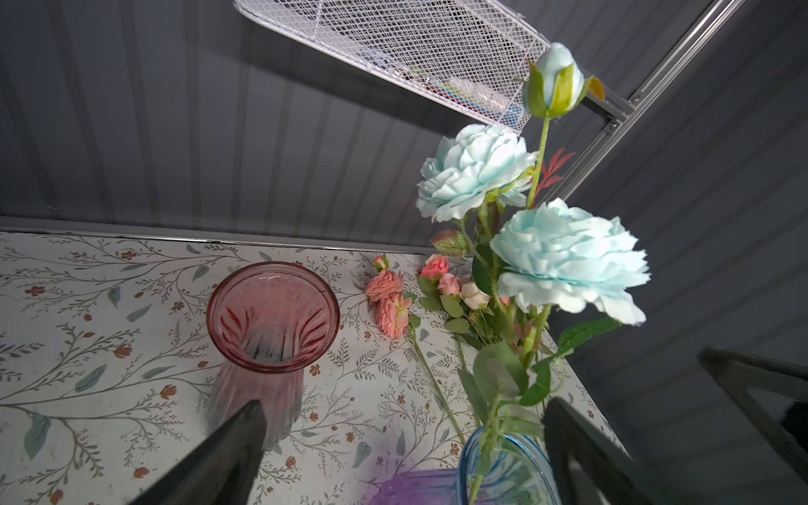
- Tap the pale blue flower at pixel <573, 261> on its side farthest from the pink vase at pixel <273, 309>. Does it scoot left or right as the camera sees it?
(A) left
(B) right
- A
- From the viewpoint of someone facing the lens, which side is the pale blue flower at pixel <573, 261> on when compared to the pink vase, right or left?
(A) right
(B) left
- B
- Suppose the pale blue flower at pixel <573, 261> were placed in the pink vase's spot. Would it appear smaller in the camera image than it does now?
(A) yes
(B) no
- A
